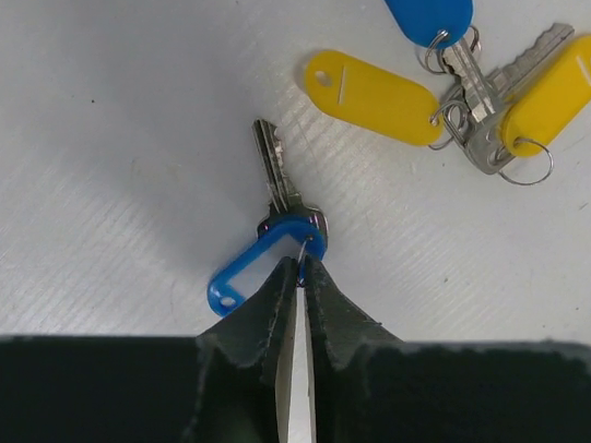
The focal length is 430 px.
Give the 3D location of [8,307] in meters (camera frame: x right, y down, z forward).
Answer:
(-0.095, 0.028, 0.141)

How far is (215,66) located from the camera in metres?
0.124

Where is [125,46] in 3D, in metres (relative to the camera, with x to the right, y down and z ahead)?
(-0.047, -0.049, 0.118)

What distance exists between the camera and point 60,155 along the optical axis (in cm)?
12.6

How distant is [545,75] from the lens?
141mm

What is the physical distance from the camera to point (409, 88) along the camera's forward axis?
134 mm

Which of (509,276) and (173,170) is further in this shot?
(509,276)

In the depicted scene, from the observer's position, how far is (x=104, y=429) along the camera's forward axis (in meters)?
0.031

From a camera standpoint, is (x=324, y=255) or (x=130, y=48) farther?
(x=324, y=255)

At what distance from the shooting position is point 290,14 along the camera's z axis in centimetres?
12.3

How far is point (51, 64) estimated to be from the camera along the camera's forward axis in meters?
0.116

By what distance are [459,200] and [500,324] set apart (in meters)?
0.068

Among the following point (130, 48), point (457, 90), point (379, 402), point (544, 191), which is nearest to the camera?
point (379, 402)

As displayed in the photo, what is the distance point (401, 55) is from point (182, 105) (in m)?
0.070

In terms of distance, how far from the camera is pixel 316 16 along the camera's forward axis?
0.124 metres

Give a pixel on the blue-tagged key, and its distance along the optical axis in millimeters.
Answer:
(272, 170), 139 millimeters

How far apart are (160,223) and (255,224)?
0.031 metres

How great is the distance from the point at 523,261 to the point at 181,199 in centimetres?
13.9
